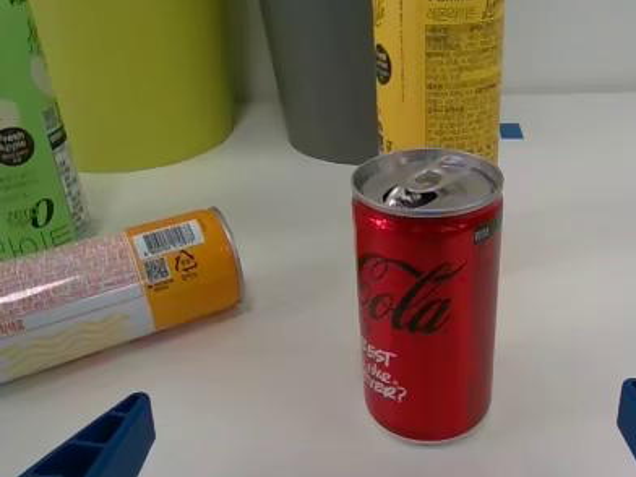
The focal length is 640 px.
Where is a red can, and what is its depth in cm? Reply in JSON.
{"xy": [429, 245], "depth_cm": 20.1}
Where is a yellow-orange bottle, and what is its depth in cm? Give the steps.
Location: (437, 4)
Edge pixels: (373, 5), (503, 5)
Span in pixels = 503 - 373 = 130 px
True span ≈ 5.9 cm
Distance from the camera = focal length × true span / span in pixels = 640 × 5.9 / 130 = 29.0 cm
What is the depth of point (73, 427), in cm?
26.2
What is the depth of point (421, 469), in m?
0.238
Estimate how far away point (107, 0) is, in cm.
43.1
